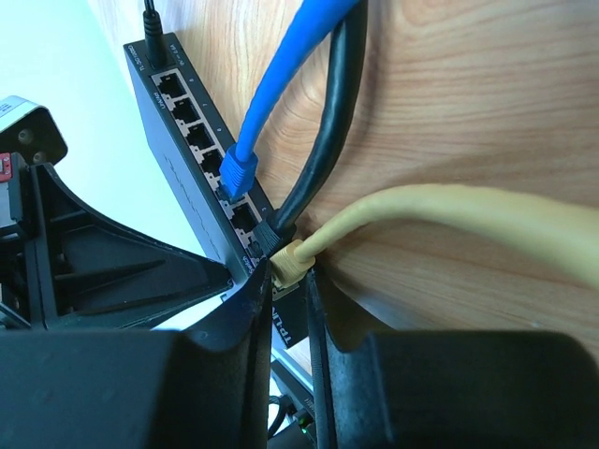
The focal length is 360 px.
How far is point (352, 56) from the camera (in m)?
0.068
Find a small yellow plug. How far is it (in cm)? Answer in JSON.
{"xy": [290, 268], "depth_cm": 13.6}
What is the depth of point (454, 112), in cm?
6.1
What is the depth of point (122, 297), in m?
0.174
